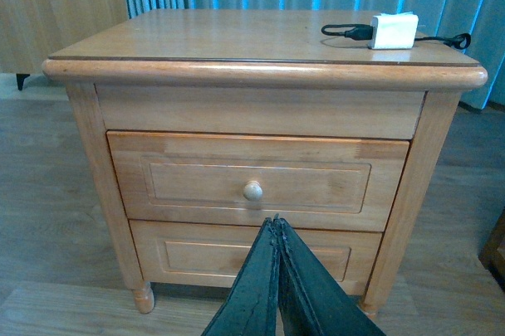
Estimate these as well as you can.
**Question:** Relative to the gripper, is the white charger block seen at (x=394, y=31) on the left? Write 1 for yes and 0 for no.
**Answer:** 0

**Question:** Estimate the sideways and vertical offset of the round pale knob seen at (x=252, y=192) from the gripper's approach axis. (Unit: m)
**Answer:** 0.008 m right; 0.185 m down

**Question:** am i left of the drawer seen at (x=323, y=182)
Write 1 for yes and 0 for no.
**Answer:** 1

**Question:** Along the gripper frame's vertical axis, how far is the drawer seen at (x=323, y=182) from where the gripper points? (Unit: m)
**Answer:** 0.178 m down

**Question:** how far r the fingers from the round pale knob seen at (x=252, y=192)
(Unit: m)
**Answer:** around 0.320 m

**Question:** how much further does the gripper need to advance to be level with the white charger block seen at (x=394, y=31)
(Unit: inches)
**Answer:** around 12.4 in

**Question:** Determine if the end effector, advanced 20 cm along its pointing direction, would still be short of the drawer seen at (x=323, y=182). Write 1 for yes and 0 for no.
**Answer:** 1

